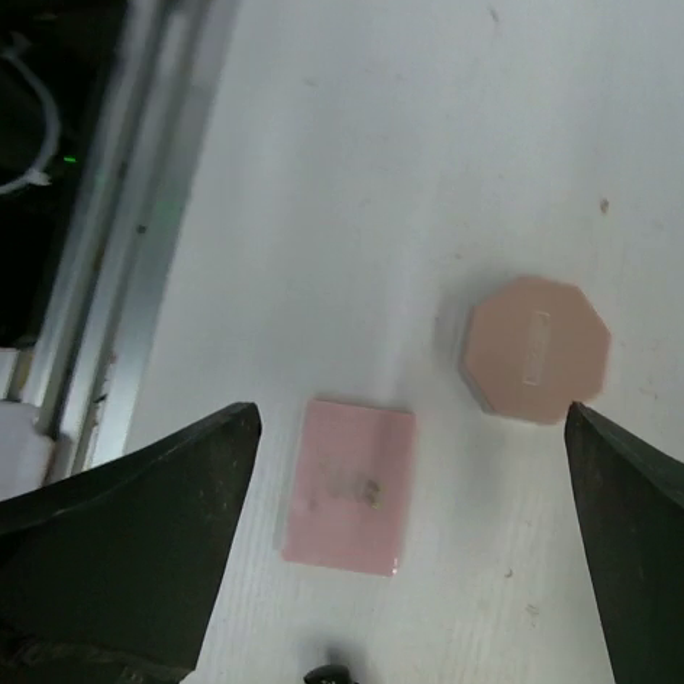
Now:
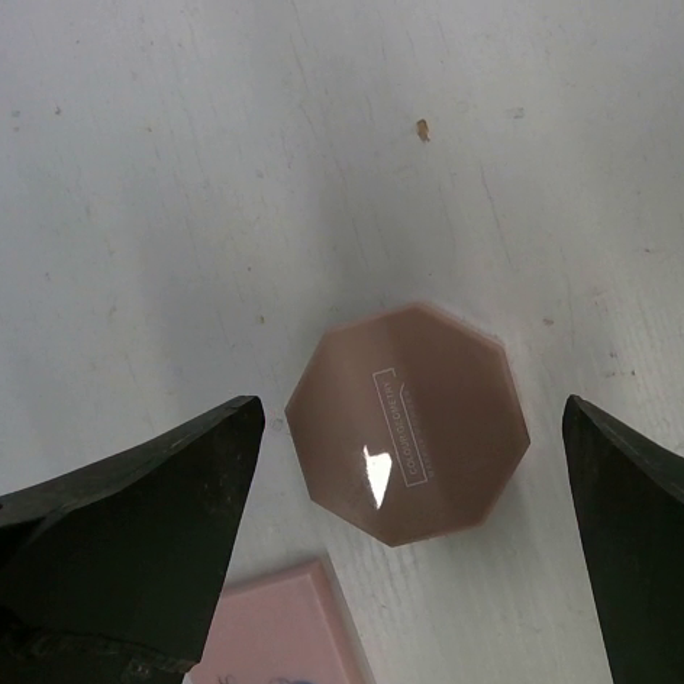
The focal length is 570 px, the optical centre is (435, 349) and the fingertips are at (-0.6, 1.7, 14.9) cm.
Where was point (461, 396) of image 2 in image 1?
[577, 346]
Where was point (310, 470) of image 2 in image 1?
[469, 340]
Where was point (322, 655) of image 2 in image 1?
[391, 472]
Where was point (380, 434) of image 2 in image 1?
[522, 343]
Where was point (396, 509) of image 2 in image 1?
[507, 391]
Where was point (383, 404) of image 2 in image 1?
[532, 329]
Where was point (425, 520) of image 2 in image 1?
[519, 408]
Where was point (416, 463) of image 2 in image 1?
[534, 371]
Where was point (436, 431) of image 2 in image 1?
[554, 358]
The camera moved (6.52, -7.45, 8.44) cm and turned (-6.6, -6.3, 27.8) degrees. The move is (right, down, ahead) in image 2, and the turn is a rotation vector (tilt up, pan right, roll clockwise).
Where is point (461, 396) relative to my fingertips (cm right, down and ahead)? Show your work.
In image 1: (577, 346)
Lens distortion: small
Without the rotation = (577, 346) rotated by (6.6, 6.3, -27.8) degrees = (611, 197)
Parallax in y = 197 - 396 = -199 px
Pixels from centre = 197 - 349 = -152 px
Depth = (focal length · move down - pixels from centre · move ahead) / parallax = (570 · (-7.45) - (-152) · 8.44) / (-199) = (-4246.5 - (-1282.88)) / (-199) = -2963.62 / (-199) = 14.9 cm
Right of the camera = (x - centre x) · depth / focal length = (461 - 435) · 14.9 / 570 = 0.7 cm
Down from the camera = (y - centre y) · depth / focal length = (396 - 349) · 14.9 / 570 = 1.2 cm
Offset = (right, down, depth) - fingertips = (0.7, 1.2, 14.9) - (-0.6, 1.7, 14.9) = (1.3, -0.5, 0.0) cm
Between the fingers? yes
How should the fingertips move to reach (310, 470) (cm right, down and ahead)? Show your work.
In image 1: (469, 340)
Lens distortion: small
Without the rotation = (469, 340) rotated by (6.6, 6.3, -27.8) degrees = (507, 246)
Parallax in y = 246 - 470 = -224 px
Pixels from centre = 246 - 349 = -103 px
Depth = (focal length · move down - pixels from centre · move ahead) / parallax = (570 · (-7.45) - (-103) · 8.44) / (-224) = (-4246.5 - (-869.32)) / (-224) = -3377.18 / (-224) = 15.1 cm
Right of the camera = (x - centre x) · depth / focal length = (310 - 435) · 15.1 / 570 = -3.3 cm
Down from the camera = (y - centre y) · depth / focal length = (470 - 349) · 15.1 / 570 = 3.2 cm
Offset = (right, down, depth) - fingertips = (-3.3, 3.2, 15.1) - (-0.6, 1.7, 14.9) = (-2.7, 1.5, 0.2) cm
Between the fingers? maybe
